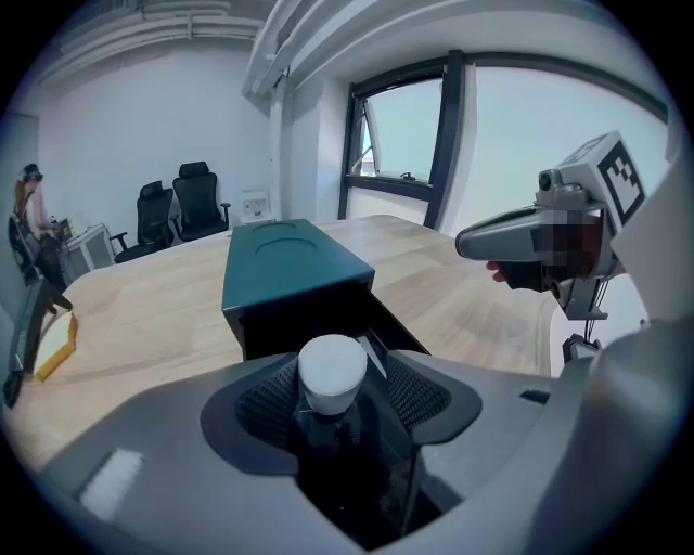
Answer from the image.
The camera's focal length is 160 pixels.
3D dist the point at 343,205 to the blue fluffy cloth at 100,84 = not found
lens-to-point at 277,138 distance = 137.7 centimeters
measured depth of the point at 398,223 = 68.9 centimeters
more remote of the cap at 333,368 and the point at 453,263 = the point at 453,263
